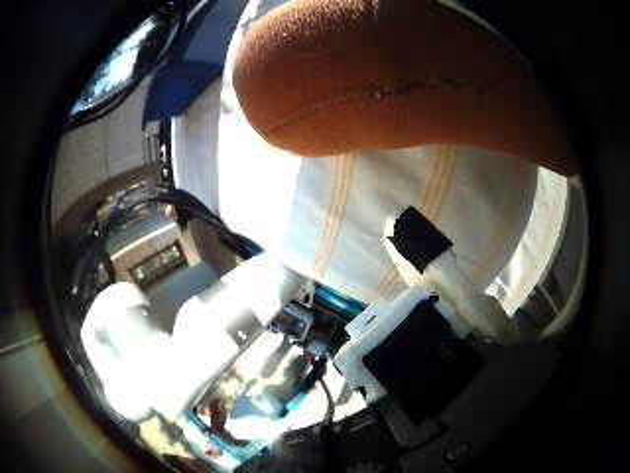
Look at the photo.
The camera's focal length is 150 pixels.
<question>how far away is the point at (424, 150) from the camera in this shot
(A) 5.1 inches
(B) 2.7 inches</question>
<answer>(B) 2.7 inches</answer>
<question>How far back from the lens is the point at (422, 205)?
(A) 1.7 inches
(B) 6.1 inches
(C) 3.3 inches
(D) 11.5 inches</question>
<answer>(C) 3.3 inches</answer>
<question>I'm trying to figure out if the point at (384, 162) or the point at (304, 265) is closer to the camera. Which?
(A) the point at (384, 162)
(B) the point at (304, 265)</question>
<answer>(A) the point at (384, 162)</answer>
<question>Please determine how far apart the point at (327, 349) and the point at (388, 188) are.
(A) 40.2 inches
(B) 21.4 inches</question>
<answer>(B) 21.4 inches</answer>
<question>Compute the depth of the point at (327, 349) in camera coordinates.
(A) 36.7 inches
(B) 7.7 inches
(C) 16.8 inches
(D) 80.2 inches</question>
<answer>(C) 16.8 inches</answer>
